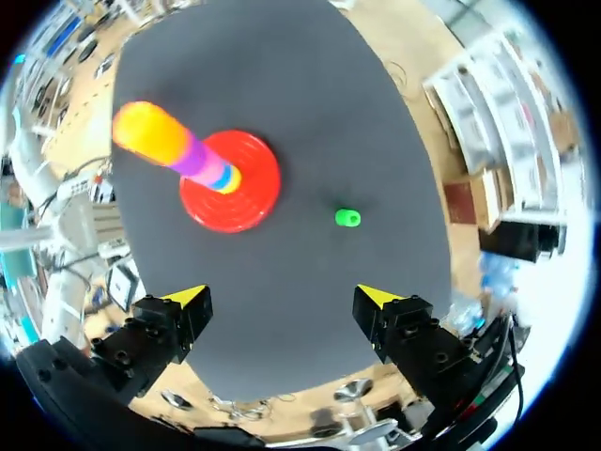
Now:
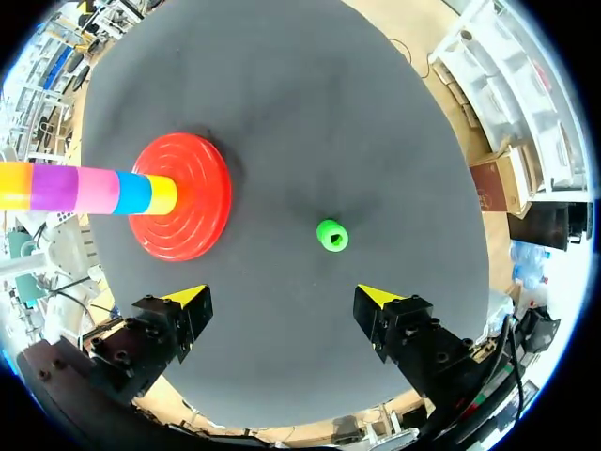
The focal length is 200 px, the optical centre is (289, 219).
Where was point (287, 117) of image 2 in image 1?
[320, 134]
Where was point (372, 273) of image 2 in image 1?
[369, 245]
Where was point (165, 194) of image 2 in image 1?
[232, 177]
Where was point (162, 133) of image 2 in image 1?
[214, 127]
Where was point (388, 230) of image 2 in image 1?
[380, 216]
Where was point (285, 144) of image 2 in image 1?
[318, 152]
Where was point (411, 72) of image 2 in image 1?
[403, 106]
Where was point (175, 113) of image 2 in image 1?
[226, 112]
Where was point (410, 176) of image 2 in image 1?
[396, 182]
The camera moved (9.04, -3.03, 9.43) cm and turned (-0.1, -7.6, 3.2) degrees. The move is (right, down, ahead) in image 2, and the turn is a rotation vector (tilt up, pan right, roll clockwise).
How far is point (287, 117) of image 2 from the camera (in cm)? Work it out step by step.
In image 1: (320, 134)
Lens distortion: too large to triangulate
Estimated depth: about 22.1 cm
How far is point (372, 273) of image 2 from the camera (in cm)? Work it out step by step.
In image 1: (369, 245)
Lens distortion: too large to triangulate
Estimated depth: about 22.5 cm
